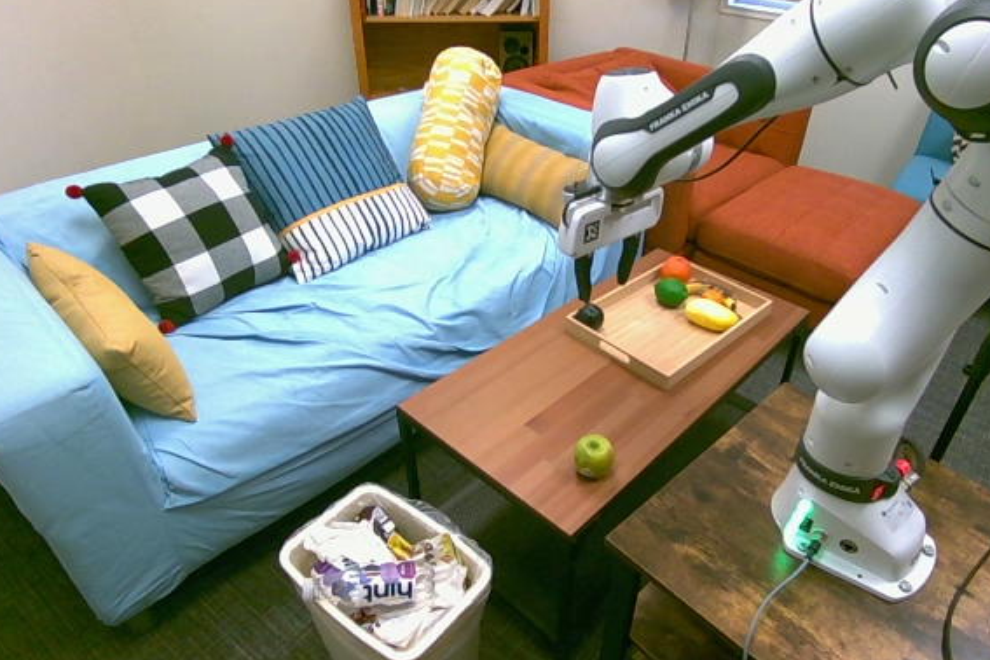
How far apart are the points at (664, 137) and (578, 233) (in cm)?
22.8
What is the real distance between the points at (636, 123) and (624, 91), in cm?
11.7
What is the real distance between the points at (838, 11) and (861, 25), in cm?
2.6
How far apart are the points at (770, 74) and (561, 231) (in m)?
0.377
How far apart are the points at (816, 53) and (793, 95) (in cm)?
4.7
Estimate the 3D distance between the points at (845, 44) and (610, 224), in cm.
42.7
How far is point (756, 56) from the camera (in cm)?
73.4
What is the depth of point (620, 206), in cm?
102.9
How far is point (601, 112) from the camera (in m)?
0.954
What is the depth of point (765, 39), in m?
0.737
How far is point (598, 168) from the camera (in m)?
0.881
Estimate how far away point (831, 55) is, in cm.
70.1
